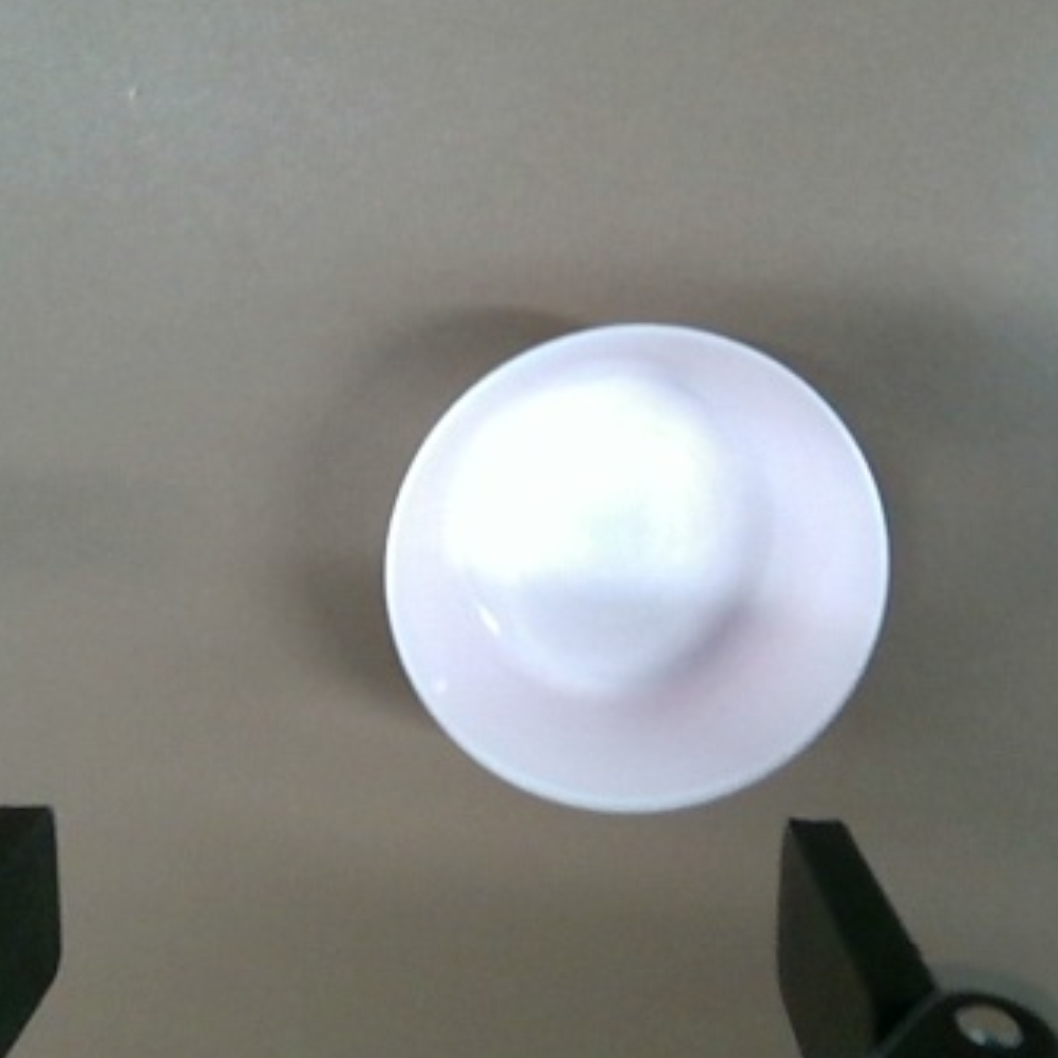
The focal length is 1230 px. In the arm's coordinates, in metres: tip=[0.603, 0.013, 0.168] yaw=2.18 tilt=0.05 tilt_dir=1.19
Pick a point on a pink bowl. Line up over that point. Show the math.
Pink bowl: pixel (635, 565)
Where the gripper would land: (441, 589)
Error right in the picture: about 0.051 m
Error up in the picture: about 0.002 m
Picture right, in the arm's axes = (cos(yaw), sin(yaw)) = (cos(2.18), sin(2.18)) = (-0.572, 0.820)
Picture up, in the arm's axes = (-sin(yaw), cos(yaw)) = (-0.820, -0.572)
Move = error right * picture right + error up * picture up = 0.051 * (-0.572, 0.820) + 0.002 * (-0.820, -0.572) = (-0.031, 0.041) m
Target = tip + move = (0.603, 0.013) + (-0.031, 0.041) = (0.572, 0.054) m
Distance to move = sqrt((-0.031)^2 + 0.041^2) = 0.051 m
Already lined up (within 0.02 m)? 0.051 >= 0.02, so no
